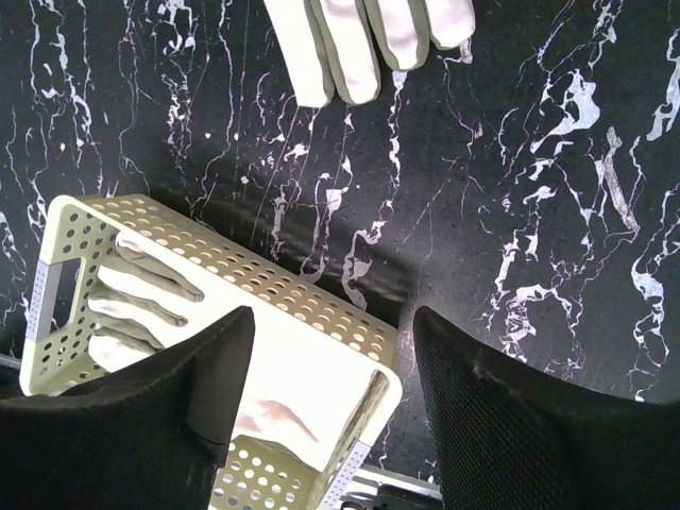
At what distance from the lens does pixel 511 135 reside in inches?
11.80

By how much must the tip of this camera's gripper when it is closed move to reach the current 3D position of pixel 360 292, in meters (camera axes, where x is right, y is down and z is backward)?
(0.020, 0.009, -0.211)

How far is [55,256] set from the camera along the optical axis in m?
0.328

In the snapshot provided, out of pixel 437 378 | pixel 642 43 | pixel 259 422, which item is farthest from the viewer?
pixel 259 422

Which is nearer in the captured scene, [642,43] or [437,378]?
[437,378]

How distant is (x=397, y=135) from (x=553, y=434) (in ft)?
0.953

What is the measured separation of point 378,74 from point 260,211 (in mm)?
147

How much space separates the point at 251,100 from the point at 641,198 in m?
0.301

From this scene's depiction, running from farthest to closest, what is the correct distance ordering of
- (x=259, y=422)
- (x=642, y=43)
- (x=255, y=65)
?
1. (x=259, y=422)
2. (x=255, y=65)
3. (x=642, y=43)

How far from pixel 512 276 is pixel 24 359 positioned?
42.2 cm

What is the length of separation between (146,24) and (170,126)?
3.24 inches

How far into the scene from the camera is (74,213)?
323 millimetres

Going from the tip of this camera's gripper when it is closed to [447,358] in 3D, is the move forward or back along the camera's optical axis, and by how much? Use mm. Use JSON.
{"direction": "back", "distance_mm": 47}

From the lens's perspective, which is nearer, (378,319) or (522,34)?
(522,34)

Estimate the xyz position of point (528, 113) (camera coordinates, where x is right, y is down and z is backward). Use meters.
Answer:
(0.133, -0.104, -0.293)

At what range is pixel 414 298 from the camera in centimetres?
35.1

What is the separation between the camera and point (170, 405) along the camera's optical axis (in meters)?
0.075

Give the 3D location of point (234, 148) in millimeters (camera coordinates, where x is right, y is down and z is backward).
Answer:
(-90, -94, -352)

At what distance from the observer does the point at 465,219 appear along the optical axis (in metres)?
0.323

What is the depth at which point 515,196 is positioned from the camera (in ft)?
1.018

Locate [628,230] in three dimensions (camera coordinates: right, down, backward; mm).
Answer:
(208, -21, -298)

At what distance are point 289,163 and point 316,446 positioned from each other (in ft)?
0.779

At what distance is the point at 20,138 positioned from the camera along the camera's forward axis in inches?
15.80

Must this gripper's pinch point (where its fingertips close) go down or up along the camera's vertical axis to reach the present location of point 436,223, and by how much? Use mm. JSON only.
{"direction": "up", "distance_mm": 48}

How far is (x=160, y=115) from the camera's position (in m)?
0.360

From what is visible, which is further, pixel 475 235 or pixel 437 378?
pixel 475 235

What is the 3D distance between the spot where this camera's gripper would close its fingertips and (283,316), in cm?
14.6
